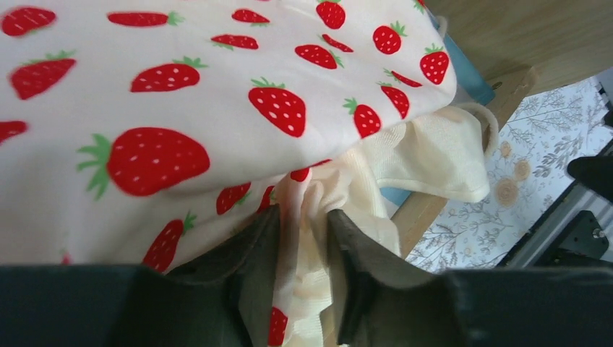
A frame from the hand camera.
The point at 185,53 is how far from the camera? Reply in plain English.

Roughly 0.101 m.

The point at 477,102 is how far from the camera? Reply in plain English.

Roughly 0.264 m.

The point at 450,306 is how far from the camera? Reply in plain English.

Roughly 0.031 m.

The point at 21,45 is how far from the camera? Reply in plain English.

Roughly 0.092 m.

The point at 351,257 is how far from the camera? Reply in plain English.

Roughly 0.085 m.

The point at 206,215 is how far from the camera? Reply in plain English.

Roughly 0.101 m.

what is distance of the point at 326,138 to the camera
Reply in plain English.

About 0.101 m.

How far does the point at 351,257 sit from the point at 477,102? Reply in plain English.

Best guess: 0.239 m.

